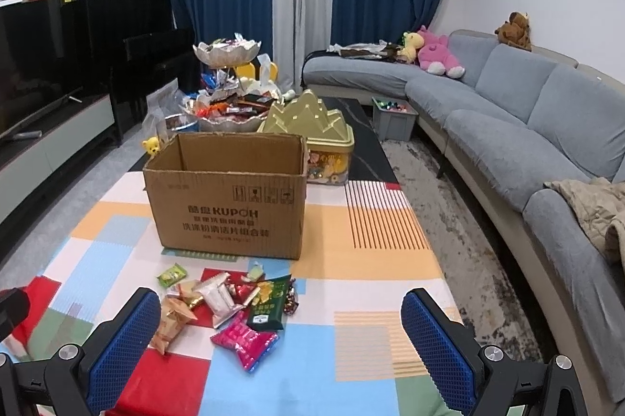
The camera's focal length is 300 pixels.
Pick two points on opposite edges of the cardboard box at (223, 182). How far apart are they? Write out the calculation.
Actual span ≈ 20.4 cm
Edges: (219, 253), (227, 133)
Apparent span = √((227 - 219)² + (253 - 133)²) = 120 px
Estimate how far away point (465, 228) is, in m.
1.089
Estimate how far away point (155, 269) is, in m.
0.430
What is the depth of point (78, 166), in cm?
155.8
